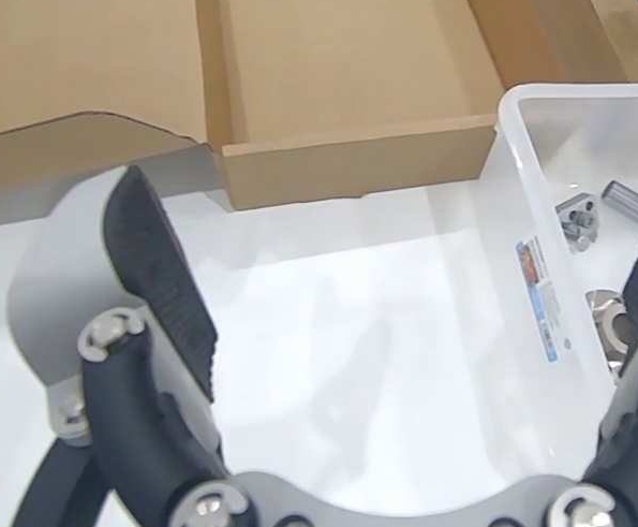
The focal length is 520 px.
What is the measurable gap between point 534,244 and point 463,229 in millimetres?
92

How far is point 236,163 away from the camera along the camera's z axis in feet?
0.873

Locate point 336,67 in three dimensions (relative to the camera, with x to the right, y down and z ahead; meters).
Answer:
(0.011, -0.139, 0.351)

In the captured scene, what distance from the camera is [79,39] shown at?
0.289m

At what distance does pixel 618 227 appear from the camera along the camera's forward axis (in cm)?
33.2

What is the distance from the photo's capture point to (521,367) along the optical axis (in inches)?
11.44

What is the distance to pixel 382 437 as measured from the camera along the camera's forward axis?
0.277 metres

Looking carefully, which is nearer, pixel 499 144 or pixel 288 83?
pixel 499 144

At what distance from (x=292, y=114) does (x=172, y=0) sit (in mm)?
99

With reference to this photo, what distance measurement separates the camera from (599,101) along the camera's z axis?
0.837ft

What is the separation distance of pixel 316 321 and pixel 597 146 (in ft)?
0.677

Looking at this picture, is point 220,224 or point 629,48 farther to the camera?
point 629,48

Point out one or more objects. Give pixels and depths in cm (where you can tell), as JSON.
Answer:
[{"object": "small block", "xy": [578, 220], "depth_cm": 31.8}, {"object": "worktop", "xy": [362, 315], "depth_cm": 29.8}, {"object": "flanged ring", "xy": [610, 319]}]

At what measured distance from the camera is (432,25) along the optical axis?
1.222ft

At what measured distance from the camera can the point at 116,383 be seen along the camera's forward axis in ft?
0.266

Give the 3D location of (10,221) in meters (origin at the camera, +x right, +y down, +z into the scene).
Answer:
(-0.179, -0.024, 0.312)

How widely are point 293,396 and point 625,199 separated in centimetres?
25.1
